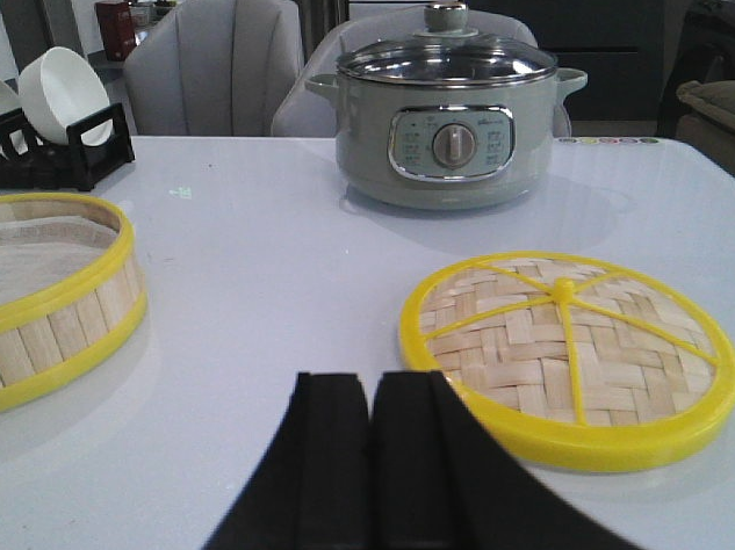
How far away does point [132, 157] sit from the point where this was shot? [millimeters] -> 784 millimeters
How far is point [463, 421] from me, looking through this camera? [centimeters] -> 9.8 centimeters
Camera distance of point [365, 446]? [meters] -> 0.094 meters
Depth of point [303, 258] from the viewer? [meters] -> 0.537 meters
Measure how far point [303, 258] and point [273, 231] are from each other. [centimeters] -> 6.9 centimeters
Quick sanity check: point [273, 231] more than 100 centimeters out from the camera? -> Nope
